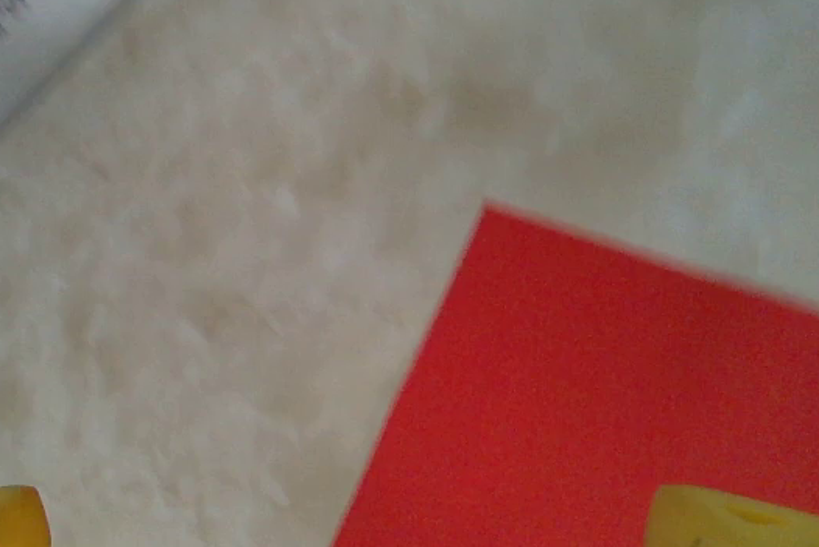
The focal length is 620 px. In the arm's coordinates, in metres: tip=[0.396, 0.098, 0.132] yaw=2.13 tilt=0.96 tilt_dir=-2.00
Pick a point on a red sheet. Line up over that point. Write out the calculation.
Red sheet: pixel (584, 376)
Spot straight below the gripper: (594, 495)
Gap right in the image ≈ 0.002 m
Gap up in the image ≈ 0.035 m
Image right, in the arm's axes = (cos(yaw), sin(yaw)) = (cos(2.13), sin(2.13)) = (-0.531, 0.848)
Image up, in the arm's axes = (-sin(yaw), cos(yaw)) = (-0.848, -0.531)
Move = gap right × image right + gap up × image up = 0.002 × (-0.531, 0.848) + 0.035 × (-0.848, -0.531) = (-0.031, -0.017) m
New position = tip + move = (0.396, 0.098) + (-0.031, -0.017) = (0.365, 0.081) m
Length of the move = √((-0.031)² + (-0.017)²) = 0.035 m
Lined up already (within 0.02 m)? 0.035 ≥ 0.02, so no
